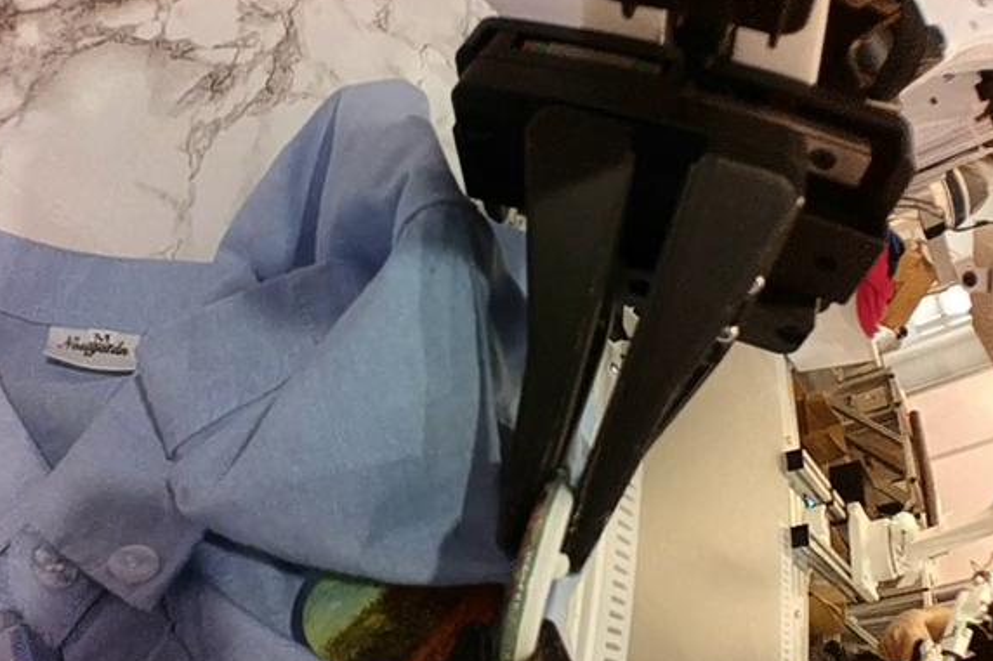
Compared with panning right, does panning the camera left carry more or less chance of the shirt at (311, 413) blocking the middle of the view? more
The shirt at (311, 413) gets reached by a sideways scan starting at the image centre if the scan goes which way, left or right? left
